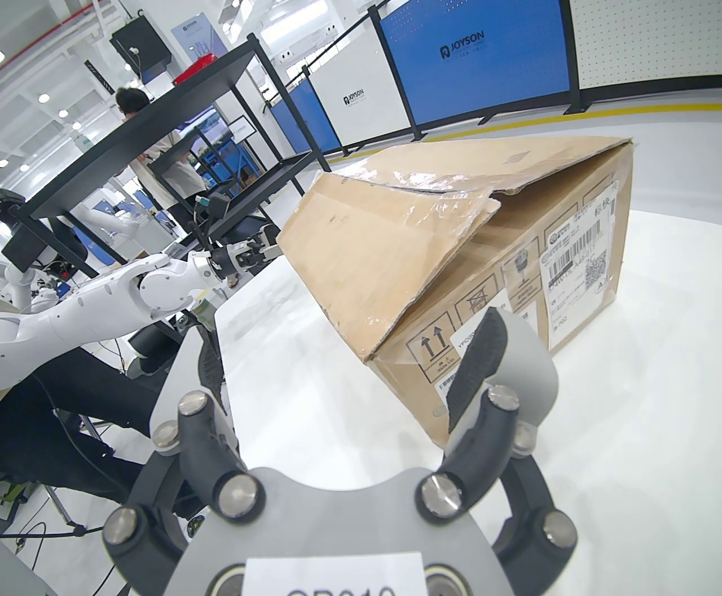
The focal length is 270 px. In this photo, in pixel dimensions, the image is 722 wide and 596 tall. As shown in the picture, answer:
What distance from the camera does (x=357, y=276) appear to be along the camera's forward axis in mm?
211

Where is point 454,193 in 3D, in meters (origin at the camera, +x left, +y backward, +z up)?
(-0.068, -0.178, 0.070)

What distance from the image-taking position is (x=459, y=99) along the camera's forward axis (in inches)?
87.55

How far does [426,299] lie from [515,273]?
6.7 cm

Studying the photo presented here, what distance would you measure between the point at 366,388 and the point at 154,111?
2.929 ft

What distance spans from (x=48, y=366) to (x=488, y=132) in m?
2.773

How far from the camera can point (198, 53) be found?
3036 millimetres

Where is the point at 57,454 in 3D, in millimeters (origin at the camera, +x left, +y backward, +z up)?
(736, -640, -379)

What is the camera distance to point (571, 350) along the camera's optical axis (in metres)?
0.258

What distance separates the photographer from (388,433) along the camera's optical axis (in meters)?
0.297

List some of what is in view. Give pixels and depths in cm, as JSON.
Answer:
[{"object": "box", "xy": [451, 237], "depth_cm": 15.7}]

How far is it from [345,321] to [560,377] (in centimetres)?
21.3

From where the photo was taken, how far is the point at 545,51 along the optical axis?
158.8 cm

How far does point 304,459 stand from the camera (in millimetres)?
327

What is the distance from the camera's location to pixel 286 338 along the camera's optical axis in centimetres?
50.4

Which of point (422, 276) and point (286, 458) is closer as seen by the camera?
point (422, 276)

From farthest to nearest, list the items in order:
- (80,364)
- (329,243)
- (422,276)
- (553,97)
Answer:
(553,97) > (80,364) > (329,243) > (422,276)

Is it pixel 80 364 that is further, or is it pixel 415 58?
pixel 415 58
